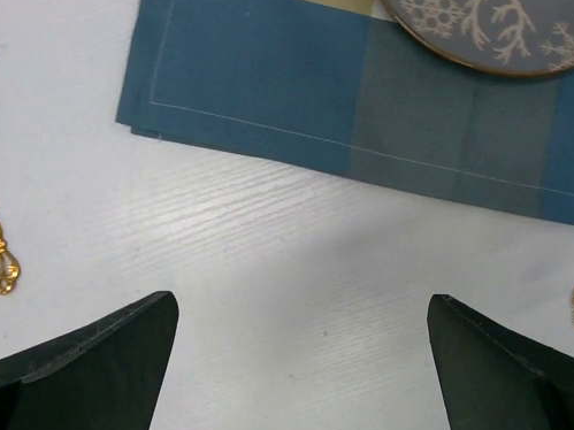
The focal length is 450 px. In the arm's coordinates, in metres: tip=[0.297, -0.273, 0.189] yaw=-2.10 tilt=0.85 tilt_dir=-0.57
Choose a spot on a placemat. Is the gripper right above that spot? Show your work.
Placemat: at (281, 64)
Spot straight below the gripper: (299, 267)
Gap right in the picture ≈ -0.013 m
Gap up in the picture ≈ 0.139 m
Picture right, in the arm's axes = (cos(yaw), sin(yaw)) = (cos(-2.10), sin(-2.10)) = (-0.505, -0.863)
Picture up, in the arm's axes = (-sin(yaw), cos(yaw)) = (0.863, -0.505)
Move = gap right × picture right + gap up × picture up = -0.013 × (-0.505, -0.863) + 0.139 × (0.863, -0.505) = (0.127, -0.059) m
Target = tip + move = (0.297, -0.273) + (0.127, -0.059) = (0.424, -0.332) m
Length of the move = √(0.127² + (-0.059)²) = 0.140 m
Lined up (within 0.02 m)? 0.140 ≥ 0.02, so no
